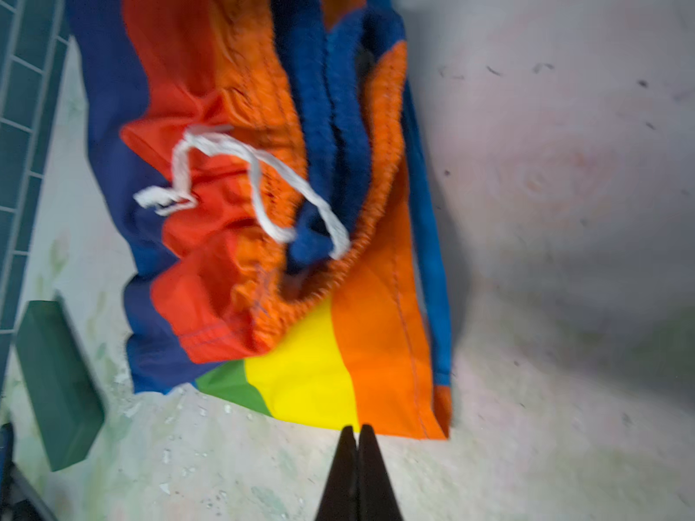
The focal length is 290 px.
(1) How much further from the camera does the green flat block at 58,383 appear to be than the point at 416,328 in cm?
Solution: ~17.6 centimeters
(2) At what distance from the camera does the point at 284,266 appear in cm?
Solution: ~13.8 centimeters
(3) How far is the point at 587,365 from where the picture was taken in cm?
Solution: ~13.6 centimeters
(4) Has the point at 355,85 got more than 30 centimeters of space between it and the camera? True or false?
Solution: false
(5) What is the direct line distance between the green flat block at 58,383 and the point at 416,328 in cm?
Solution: ~40.9 centimeters
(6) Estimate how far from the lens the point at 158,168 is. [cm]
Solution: ~18.7 centimeters
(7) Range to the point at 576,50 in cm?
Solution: ~15.5 centimeters
